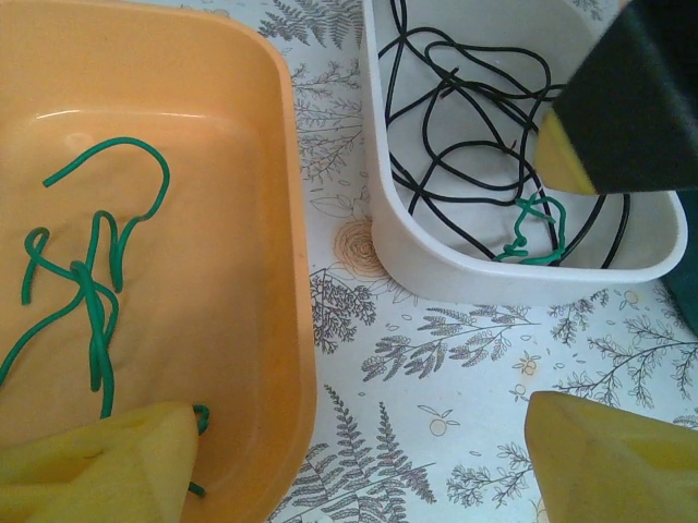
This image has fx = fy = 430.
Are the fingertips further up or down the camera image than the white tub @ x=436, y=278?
Down.
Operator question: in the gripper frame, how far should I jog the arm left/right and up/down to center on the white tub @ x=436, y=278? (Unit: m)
0.038 m to the right, 0.025 m down.
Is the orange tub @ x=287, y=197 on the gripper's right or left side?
Left.
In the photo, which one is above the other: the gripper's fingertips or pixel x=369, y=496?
The gripper's fingertips.
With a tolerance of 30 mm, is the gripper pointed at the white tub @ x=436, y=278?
No.
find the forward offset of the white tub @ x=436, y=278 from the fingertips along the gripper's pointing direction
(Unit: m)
0.112 m.
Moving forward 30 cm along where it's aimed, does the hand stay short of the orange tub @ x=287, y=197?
No.
